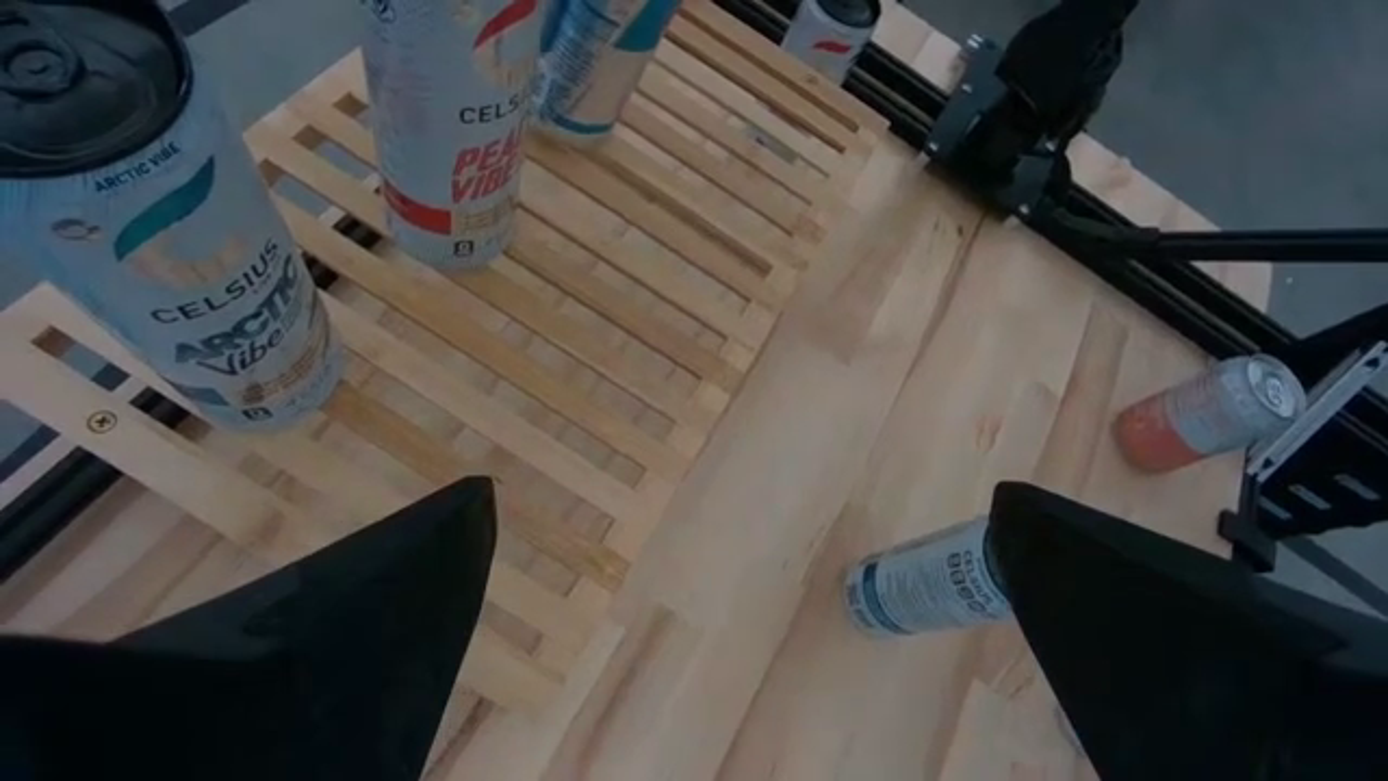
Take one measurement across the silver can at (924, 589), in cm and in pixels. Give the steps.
Real span: about 5.2 cm
Opposite edges: (910, 541), (935, 628)
Apparent span = sqrt((935 - 910)^2 + (628 - 541)^2) = 91 px
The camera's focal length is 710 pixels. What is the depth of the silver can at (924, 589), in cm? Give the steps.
Distance from the camera = focal length * real span / apparent span = 710 * 5.2 / 91 = 40.6 cm
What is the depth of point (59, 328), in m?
0.266
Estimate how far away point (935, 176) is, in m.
0.695
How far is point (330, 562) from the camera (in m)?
0.074
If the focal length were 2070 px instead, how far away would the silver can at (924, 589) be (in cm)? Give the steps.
Distance from the camera = focal length * real span / apparent span = 2070 * 5.2 / 91 = 118.3 cm
